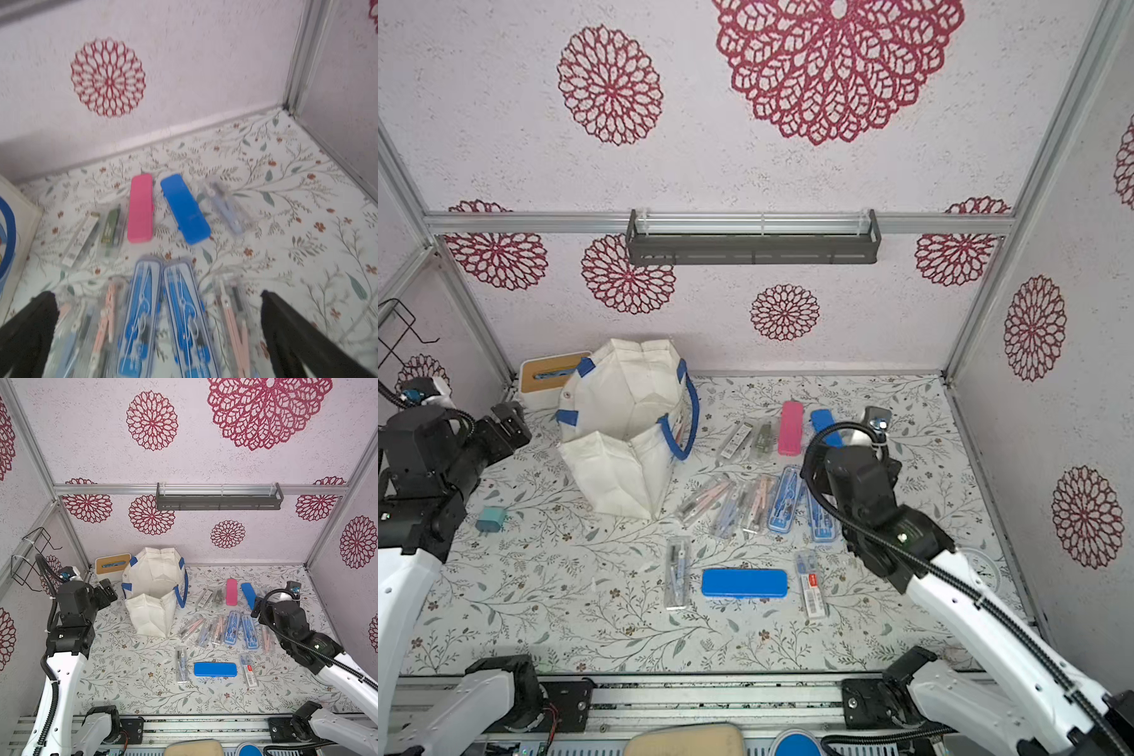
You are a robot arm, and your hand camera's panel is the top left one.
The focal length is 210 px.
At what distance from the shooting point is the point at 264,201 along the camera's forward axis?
43.9 cm

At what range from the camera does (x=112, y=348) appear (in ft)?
1.01

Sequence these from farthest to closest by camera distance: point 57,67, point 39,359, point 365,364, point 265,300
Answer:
1. point 57,67
2. point 365,364
3. point 265,300
4. point 39,359

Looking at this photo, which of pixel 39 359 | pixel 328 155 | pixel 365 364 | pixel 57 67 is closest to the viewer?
pixel 39 359

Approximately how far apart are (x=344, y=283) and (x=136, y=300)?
12.35 inches

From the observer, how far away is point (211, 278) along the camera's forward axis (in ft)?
1.18

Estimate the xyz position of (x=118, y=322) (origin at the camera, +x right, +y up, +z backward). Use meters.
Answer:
(-0.115, -0.201, -0.331)

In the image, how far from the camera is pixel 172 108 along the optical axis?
1.890 ft

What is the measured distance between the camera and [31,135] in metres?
0.51

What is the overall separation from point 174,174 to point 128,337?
0.30 meters

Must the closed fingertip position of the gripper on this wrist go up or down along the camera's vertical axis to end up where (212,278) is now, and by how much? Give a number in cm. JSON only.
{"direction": "down", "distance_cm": 8.8}

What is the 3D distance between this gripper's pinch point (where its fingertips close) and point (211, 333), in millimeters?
274

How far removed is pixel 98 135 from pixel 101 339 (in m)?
0.46

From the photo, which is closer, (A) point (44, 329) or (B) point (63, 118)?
(A) point (44, 329)

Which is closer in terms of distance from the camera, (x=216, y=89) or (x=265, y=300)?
(x=265, y=300)

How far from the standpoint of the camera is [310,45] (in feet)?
1.69

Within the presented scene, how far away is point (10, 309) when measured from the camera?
1.171ft

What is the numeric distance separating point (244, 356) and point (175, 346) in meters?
0.09

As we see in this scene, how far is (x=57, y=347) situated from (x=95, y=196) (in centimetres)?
28.6

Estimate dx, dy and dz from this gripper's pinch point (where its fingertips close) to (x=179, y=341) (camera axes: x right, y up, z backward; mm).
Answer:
(-2, -153, -210)

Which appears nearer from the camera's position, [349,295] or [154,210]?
[349,295]

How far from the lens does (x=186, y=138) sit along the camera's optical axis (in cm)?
57.8

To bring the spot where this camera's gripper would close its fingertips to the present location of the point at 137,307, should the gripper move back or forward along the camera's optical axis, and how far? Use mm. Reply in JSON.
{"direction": "forward", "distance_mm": 239}

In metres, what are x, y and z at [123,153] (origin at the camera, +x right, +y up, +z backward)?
(-0.186, 0.095, -0.576)

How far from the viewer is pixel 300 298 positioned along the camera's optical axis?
0.34 meters

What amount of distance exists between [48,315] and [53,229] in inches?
17.74

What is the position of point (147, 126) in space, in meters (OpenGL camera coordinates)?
(-0.123, 0.168, -0.593)
